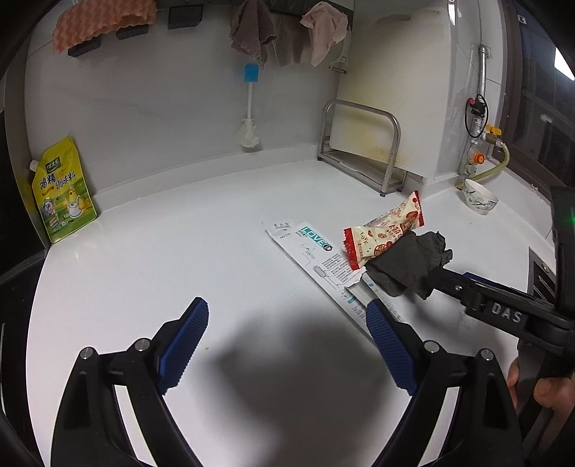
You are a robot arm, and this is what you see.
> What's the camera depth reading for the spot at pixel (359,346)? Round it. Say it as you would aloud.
Eighteen centimetres
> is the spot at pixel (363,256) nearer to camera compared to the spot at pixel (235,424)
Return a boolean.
False
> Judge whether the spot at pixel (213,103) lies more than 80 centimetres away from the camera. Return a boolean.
False
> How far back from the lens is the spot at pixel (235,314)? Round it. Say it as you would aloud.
Twenty centimetres
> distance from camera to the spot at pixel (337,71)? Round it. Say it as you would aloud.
Thirty-eight centimetres
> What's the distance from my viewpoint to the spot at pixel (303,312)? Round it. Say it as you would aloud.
Twenty-one centimetres
